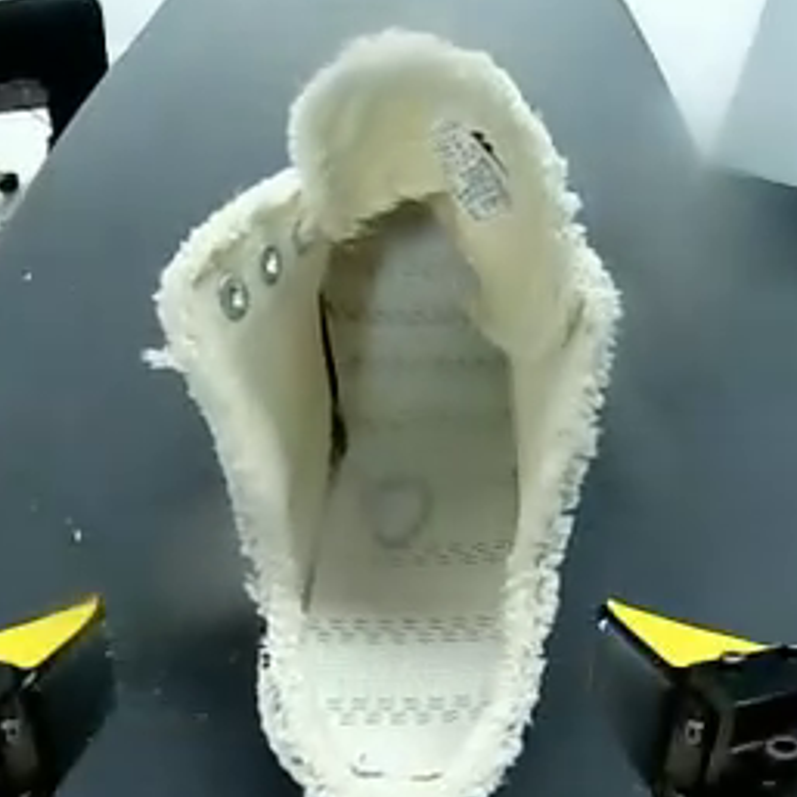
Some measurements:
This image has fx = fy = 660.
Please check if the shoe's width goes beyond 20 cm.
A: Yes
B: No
B
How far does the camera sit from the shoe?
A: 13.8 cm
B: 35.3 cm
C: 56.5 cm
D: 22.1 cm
D
